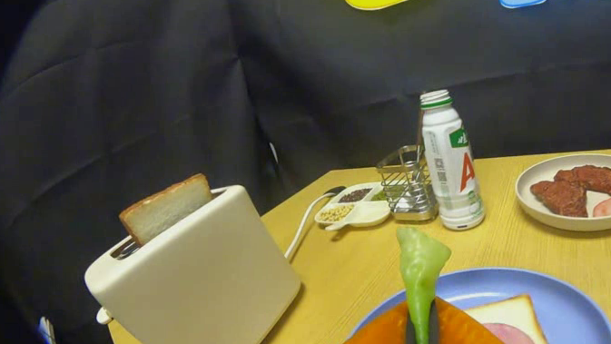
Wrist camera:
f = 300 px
Prompt: Give the 3D distance separating the point at (570, 17) and the blue plate at (575, 318).
Response: about 26.6 inches

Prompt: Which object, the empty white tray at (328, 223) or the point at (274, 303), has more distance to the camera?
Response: not found

Prompt: How far into the scene is the white bottle, counting from the camera?
Response: about 13.1 inches

Prompt: What's the depth of the point at (511, 211) in this frame?
Response: about 13.9 inches

Prompt: Where in the image can you see a cream toaster?
Response: (203, 285)

Prompt: what is distance of the point at (438, 100) to the camera
Response: about 12.7 inches

